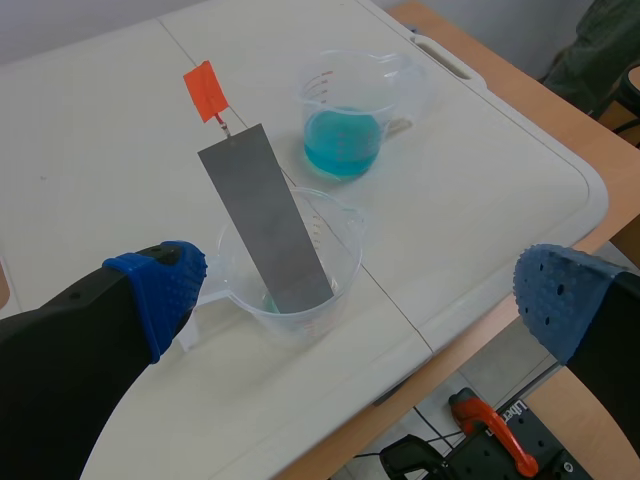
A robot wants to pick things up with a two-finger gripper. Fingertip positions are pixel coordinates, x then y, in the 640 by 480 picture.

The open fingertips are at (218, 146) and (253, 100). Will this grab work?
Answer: No

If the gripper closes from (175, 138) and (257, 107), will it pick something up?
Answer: Yes

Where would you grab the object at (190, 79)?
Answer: [[182, 123], [239, 103]]

